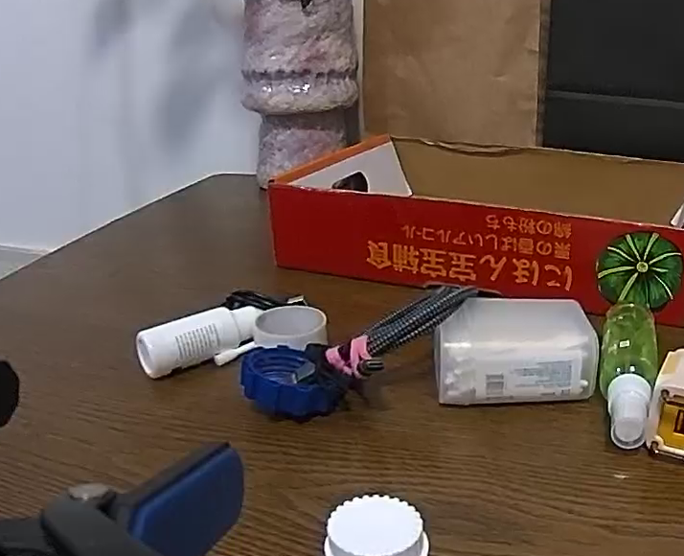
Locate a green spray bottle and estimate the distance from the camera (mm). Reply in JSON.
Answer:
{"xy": [627, 363], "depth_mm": 354}

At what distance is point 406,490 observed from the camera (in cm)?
31.3

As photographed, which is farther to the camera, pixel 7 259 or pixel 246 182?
pixel 7 259

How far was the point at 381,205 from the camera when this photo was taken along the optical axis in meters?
0.52

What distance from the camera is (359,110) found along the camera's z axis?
2.816 ft

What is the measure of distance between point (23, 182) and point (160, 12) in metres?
0.42

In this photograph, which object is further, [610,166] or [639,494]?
[610,166]

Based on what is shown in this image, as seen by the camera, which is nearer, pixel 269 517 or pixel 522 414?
pixel 269 517

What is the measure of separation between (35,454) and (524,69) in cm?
59.6

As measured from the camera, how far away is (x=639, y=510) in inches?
11.10

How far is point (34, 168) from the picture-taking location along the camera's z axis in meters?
1.13

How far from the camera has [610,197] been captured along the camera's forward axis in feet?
2.16

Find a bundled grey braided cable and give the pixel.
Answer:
(415, 320)

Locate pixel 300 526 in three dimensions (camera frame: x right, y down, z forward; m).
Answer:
(-0.021, 0.106, 0.295)

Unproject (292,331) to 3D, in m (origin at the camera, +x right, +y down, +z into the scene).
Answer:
(-0.031, 0.033, 0.445)

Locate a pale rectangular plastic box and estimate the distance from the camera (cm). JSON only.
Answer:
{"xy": [515, 352], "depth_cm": 36.2}

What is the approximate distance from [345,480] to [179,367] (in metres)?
0.15

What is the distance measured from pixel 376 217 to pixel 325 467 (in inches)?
9.44

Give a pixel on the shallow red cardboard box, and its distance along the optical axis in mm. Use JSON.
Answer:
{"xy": [487, 251], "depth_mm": 495}

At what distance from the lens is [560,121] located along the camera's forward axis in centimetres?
67.1

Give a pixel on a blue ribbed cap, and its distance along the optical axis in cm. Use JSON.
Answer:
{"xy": [287, 382], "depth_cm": 37.8}

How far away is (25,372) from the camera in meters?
0.44
